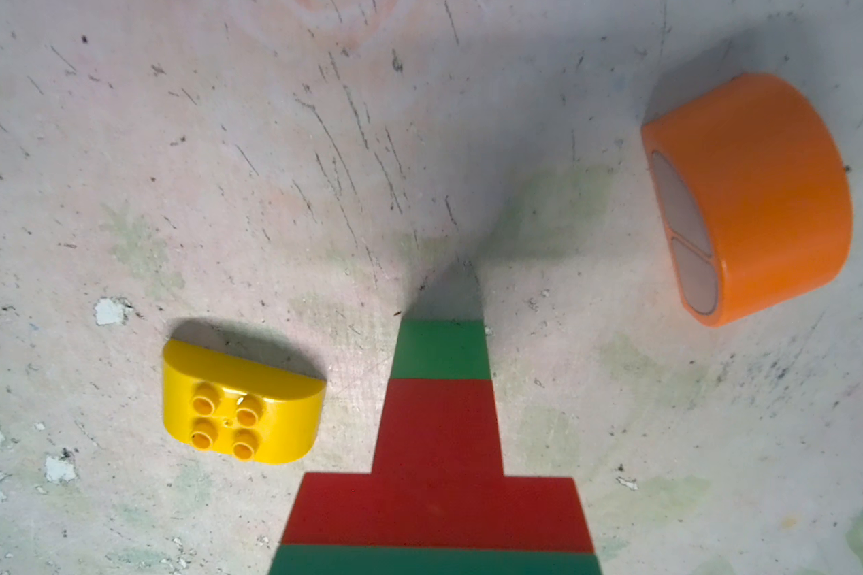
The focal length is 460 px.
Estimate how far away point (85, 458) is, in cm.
21.8
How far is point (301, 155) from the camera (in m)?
0.15
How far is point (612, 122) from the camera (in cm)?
14.4
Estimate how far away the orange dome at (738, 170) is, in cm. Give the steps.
Physical size ≈ 6.0 cm
Edges: (707, 92), (789, 299)
Size in the image = √((789 − 707)² + (299 − 92)²) = 223 px
Depth = focal length × physical size / size in the image = 460 × 6.0 / 223 = 12.4 cm
